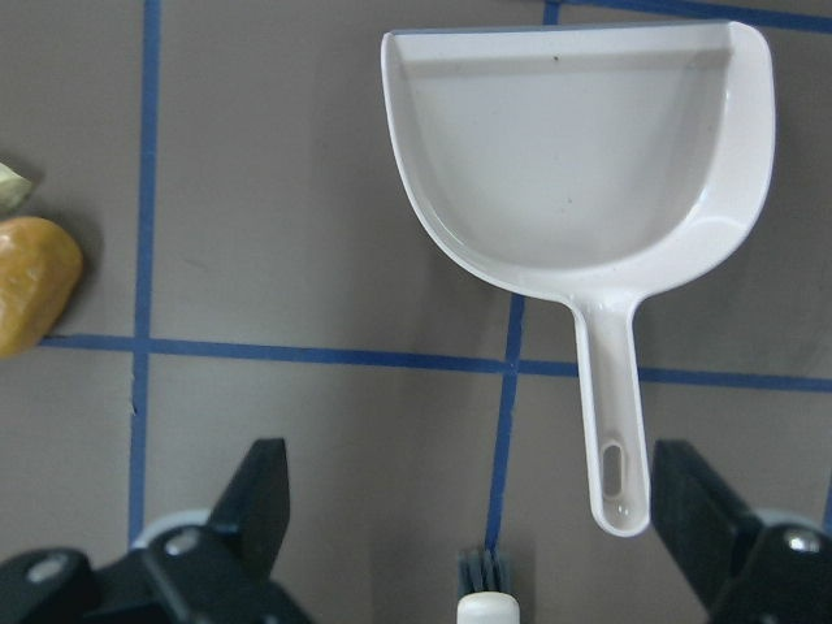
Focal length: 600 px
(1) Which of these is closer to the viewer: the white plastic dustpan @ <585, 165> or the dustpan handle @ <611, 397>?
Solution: The dustpan handle.
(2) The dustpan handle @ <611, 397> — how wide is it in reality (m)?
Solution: Around 0.032 metres.
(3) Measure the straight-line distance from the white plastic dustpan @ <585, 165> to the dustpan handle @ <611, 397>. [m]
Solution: Around 0.158 metres.
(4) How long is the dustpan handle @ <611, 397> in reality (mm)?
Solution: Around 133 millimetres.
